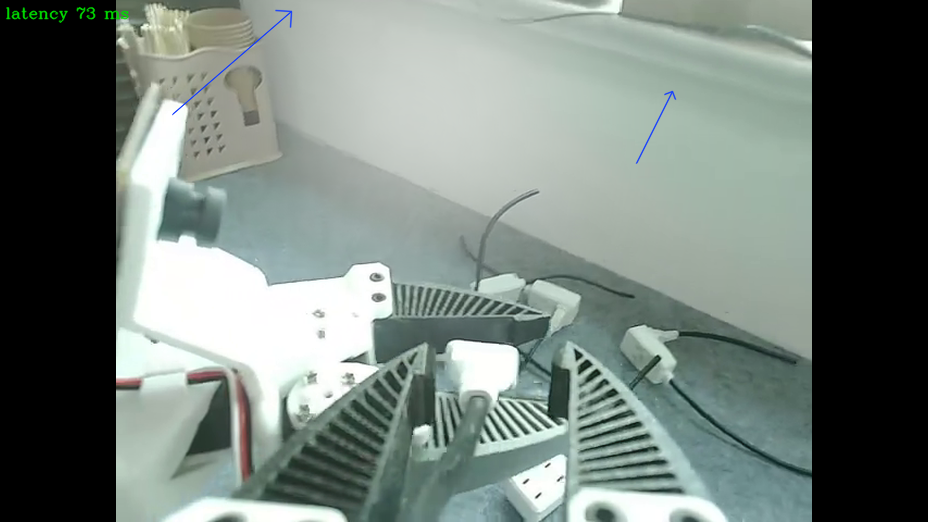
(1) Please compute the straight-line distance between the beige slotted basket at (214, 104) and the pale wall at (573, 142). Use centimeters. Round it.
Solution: 44 centimeters
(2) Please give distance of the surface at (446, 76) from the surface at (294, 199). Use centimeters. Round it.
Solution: 23 centimeters
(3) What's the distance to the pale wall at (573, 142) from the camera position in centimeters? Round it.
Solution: 53 centimeters
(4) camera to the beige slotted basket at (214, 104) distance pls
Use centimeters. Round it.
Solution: 60 centimeters
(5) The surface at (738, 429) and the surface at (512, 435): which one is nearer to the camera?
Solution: the surface at (512, 435)
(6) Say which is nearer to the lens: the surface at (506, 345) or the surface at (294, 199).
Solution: the surface at (506, 345)
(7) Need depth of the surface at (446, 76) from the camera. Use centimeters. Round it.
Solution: 58 centimeters
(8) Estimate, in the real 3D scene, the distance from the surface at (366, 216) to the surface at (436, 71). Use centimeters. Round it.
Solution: 19 centimeters
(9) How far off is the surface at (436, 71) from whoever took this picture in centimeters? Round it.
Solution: 58 centimeters
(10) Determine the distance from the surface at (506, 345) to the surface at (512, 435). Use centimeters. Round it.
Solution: 3 centimeters
